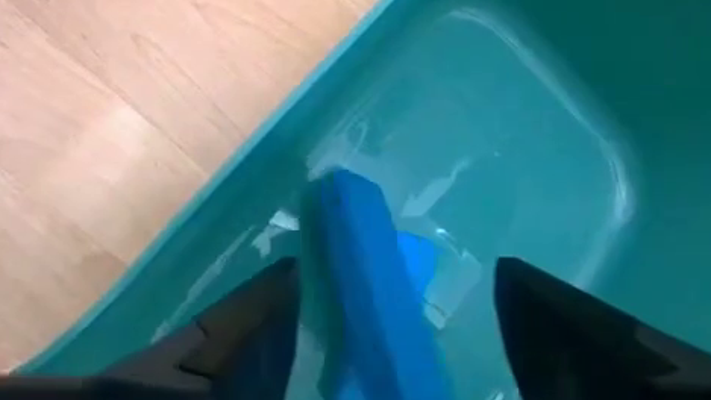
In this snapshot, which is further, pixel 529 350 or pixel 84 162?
pixel 84 162

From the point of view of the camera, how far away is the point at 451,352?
0.730 feet

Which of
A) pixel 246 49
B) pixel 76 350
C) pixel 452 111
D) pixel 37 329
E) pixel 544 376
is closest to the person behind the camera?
pixel 544 376

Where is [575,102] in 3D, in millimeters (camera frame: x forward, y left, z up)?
(246, -110, 49)

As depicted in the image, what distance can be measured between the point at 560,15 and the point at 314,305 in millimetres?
167

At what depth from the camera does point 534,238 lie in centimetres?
23.8

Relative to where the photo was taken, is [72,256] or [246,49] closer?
[72,256]

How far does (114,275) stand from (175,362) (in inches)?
5.51

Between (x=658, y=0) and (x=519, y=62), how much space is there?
64 millimetres

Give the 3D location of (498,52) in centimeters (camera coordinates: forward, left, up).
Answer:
(23.5, -6.9, 7.1)

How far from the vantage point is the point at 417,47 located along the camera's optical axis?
22.2 centimetres

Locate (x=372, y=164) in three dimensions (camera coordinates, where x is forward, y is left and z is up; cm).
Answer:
(21.4, -0.7, 1.6)

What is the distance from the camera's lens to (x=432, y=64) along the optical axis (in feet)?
0.737

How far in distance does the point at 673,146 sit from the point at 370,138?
0.477ft

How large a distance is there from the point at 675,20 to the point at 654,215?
9.7 cm

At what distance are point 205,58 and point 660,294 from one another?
222mm

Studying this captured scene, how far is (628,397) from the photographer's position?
0.062 metres

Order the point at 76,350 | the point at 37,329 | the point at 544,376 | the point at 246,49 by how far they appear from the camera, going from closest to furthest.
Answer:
the point at 544,376 → the point at 76,350 → the point at 37,329 → the point at 246,49

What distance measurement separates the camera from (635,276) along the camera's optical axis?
0.767ft

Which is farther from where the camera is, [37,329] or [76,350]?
[37,329]

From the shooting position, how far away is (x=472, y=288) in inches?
8.94

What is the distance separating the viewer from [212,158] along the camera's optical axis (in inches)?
7.72

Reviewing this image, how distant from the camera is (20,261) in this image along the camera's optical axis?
17.4cm
